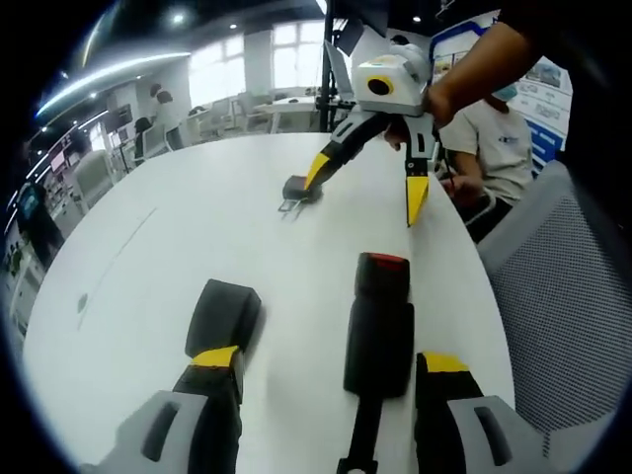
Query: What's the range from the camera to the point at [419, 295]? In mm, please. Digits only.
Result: 194
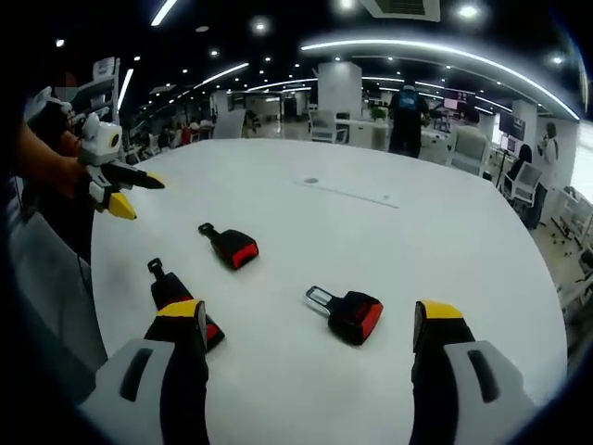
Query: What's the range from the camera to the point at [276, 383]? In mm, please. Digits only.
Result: 140
